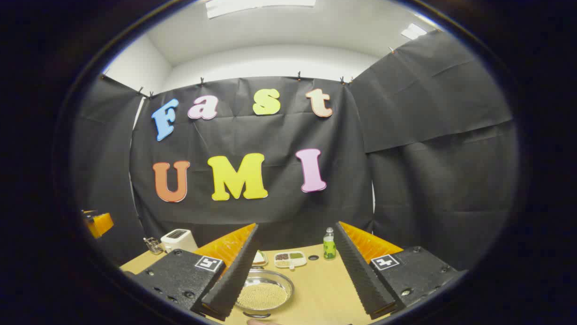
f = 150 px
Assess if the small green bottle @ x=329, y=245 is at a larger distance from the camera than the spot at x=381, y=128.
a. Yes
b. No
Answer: b
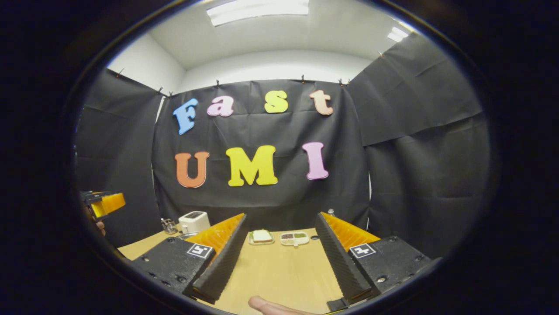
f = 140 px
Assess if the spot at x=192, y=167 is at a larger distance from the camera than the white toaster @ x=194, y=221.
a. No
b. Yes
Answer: b
